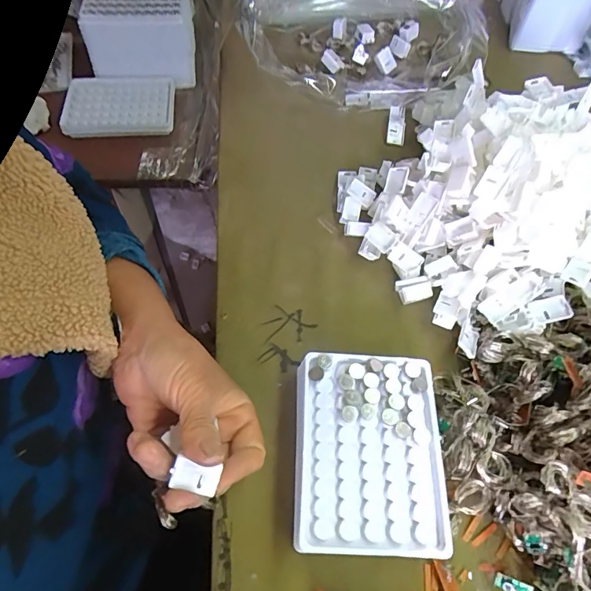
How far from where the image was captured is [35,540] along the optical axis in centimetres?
25.0

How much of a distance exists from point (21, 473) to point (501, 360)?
0.336 meters

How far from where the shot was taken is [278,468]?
317 mm

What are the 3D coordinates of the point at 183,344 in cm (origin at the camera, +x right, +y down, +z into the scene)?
(-7.4, 3.2, 29.2)

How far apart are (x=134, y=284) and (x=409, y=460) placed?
236mm

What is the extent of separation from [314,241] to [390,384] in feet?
0.545

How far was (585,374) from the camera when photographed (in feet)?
1.044

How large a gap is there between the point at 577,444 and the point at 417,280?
0.534 feet

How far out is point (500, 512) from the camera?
298 mm

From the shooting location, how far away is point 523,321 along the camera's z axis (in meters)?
0.351

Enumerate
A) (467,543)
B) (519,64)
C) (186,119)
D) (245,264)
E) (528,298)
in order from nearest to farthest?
(467,543)
(528,298)
(245,264)
(186,119)
(519,64)

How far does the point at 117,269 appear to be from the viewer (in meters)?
0.344

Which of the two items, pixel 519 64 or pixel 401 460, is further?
pixel 519 64

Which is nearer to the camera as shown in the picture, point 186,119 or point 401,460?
point 401,460

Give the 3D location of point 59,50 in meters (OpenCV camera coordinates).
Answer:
(-0.333, -0.345, 0.623)

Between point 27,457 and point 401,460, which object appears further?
point 401,460

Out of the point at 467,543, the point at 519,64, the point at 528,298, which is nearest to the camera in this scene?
the point at 467,543

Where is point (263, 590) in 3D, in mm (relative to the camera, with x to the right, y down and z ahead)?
(-20, 187, 279)

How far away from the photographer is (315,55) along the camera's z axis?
0.575 meters

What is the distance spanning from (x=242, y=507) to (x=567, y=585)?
21.7 centimetres

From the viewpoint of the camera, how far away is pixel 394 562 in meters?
0.293

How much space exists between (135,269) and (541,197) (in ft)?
1.052

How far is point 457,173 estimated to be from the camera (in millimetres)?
380
